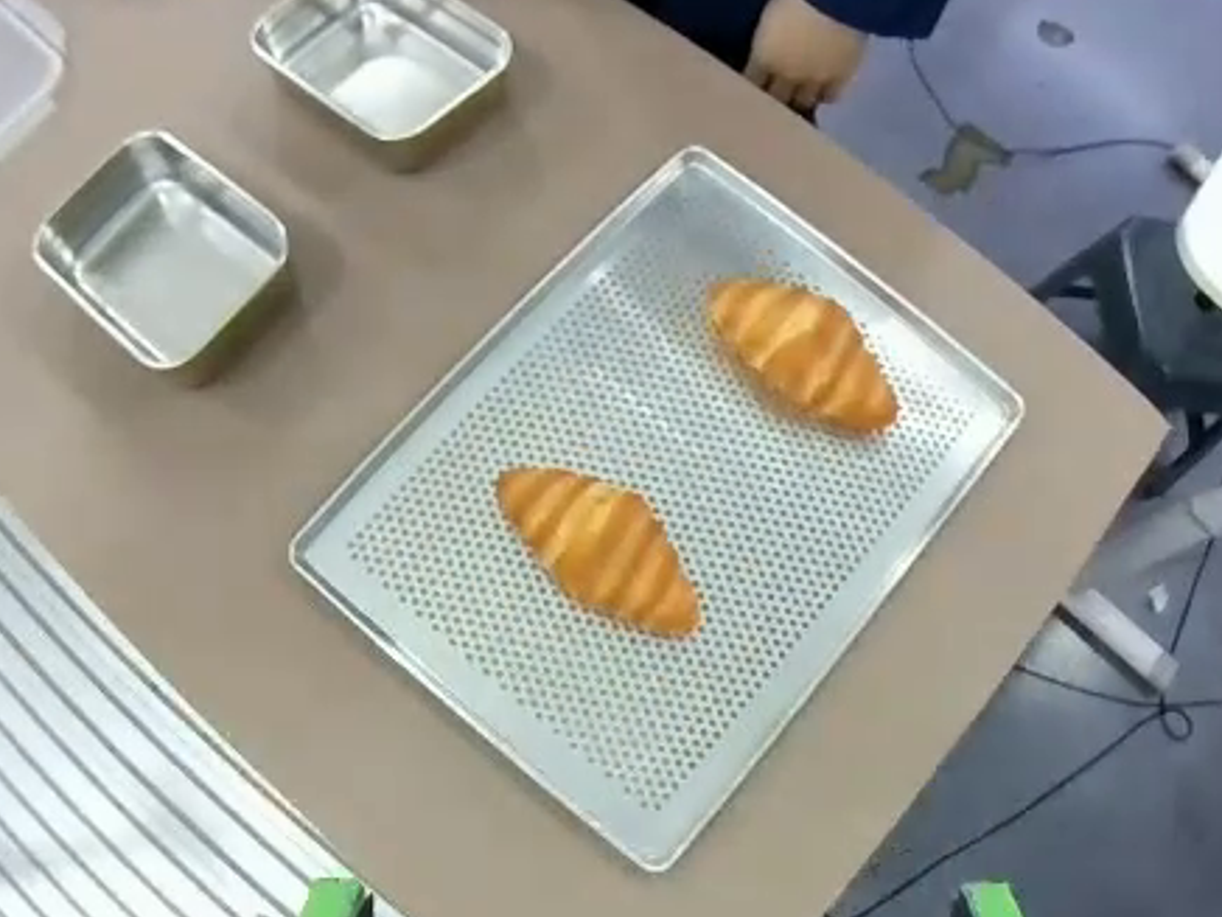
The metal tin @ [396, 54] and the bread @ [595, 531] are four hundred thirty-five millimetres apart.
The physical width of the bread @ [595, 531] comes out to seventy millimetres.
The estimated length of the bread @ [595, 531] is one hundred twenty-six millimetres.
